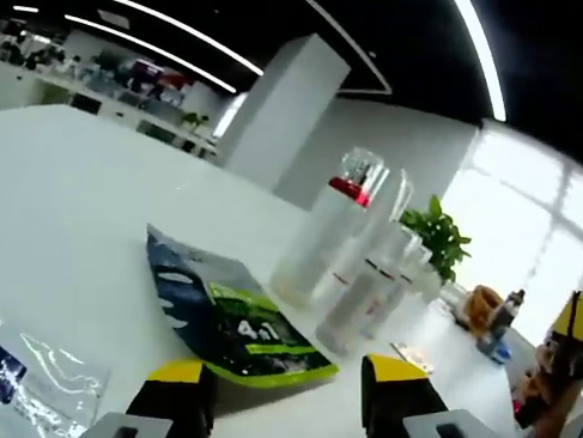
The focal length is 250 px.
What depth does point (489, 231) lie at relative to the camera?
1.82 meters

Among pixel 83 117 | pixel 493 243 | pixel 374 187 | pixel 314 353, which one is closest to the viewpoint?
pixel 314 353

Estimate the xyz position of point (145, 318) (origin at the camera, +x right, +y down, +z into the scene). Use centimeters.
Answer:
(-8.4, 5.6, 12.0)

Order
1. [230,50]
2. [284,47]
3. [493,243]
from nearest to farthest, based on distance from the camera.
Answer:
[493,243] → [284,47] → [230,50]

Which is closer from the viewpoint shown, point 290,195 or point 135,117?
point 135,117

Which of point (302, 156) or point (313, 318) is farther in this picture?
point (302, 156)

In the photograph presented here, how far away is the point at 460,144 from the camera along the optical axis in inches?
87.67

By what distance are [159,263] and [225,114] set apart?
5579 millimetres

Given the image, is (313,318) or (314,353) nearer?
(314,353)

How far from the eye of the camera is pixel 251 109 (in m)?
2.75

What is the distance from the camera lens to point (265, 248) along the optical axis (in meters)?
0.38

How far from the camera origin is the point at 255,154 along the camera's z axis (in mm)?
2812

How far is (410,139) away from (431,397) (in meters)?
3.16

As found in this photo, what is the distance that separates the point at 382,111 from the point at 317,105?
967 mm

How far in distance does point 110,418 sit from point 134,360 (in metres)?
0.06

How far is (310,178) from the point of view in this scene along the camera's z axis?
3.68 m

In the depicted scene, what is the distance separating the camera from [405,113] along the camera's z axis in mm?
2881

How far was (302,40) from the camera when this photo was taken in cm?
260.8

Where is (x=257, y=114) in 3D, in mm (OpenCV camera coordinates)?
(-359, -1164, 2627)

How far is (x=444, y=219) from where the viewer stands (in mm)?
908

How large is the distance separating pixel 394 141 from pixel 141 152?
9.788 feet

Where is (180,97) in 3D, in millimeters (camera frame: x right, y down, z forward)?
(-2252, -2568, 4464)

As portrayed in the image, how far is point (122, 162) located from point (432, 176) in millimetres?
2725
